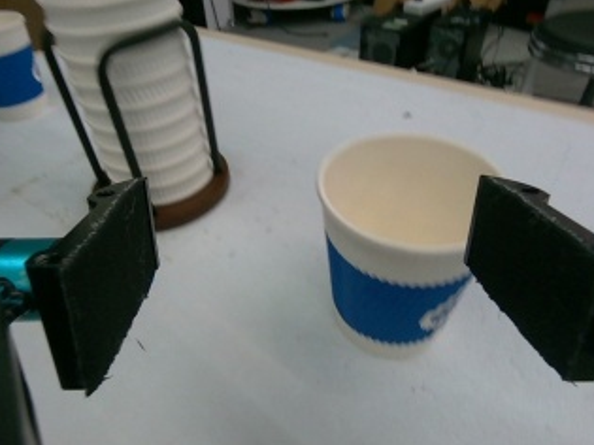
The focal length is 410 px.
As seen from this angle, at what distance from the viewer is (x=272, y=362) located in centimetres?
21.0

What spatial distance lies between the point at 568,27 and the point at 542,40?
70 millimetres

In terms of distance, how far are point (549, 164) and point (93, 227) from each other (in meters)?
0.355

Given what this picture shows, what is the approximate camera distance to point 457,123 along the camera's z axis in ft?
1.272

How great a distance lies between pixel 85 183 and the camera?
0.334 m

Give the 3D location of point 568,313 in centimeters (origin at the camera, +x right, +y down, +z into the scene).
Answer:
(4.8, 1.6, 7.5)

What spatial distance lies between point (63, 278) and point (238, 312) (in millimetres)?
177

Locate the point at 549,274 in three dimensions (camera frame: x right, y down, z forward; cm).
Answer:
(4.7, 1.0, 7.9)

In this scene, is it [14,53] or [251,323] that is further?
[14,53]

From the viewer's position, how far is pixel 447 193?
0.663 feet

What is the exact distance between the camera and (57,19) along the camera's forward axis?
212 mm

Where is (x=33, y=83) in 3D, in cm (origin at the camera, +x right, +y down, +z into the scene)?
(-28.1, -14.8, 42.2)

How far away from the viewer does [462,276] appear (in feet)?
0.542

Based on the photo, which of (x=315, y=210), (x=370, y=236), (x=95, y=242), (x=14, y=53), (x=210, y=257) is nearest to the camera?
(x=95, y=242)

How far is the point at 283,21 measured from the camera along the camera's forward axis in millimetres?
2863

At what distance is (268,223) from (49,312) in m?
0.227

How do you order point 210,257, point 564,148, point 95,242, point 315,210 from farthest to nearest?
point 564,148, point 315,210, point 210,257, point 95,242

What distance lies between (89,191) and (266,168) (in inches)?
5.74

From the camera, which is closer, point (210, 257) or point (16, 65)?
point (210, 257)

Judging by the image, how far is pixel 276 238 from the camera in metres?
0.278

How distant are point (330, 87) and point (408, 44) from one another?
51.09 inches

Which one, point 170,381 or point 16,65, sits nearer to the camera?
point 170,381

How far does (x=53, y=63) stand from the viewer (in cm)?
25.2
